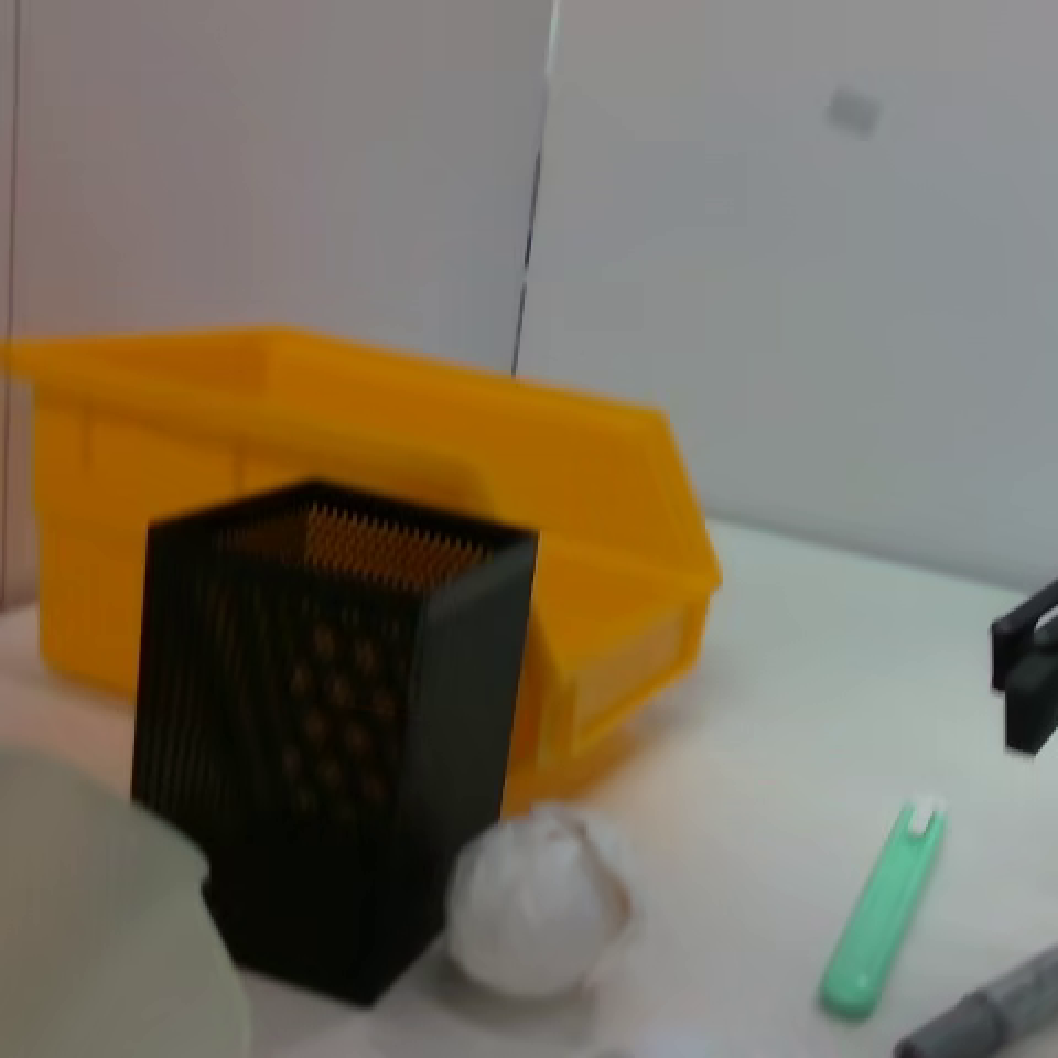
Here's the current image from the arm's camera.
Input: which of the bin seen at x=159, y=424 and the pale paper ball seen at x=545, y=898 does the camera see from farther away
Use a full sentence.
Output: Comparing how far the bin seen at x=159, y=424 and the pale paper ball seen at x=545, y=898 are from the camera, the farther is the bin.
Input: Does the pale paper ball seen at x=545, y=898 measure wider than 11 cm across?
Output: Nope.
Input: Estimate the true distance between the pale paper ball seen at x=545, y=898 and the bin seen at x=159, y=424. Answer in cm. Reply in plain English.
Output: Straight-line distance, the pale paper ball seen at x=545, y=898 to the bin seen at x=159, y=424: 21 cm.
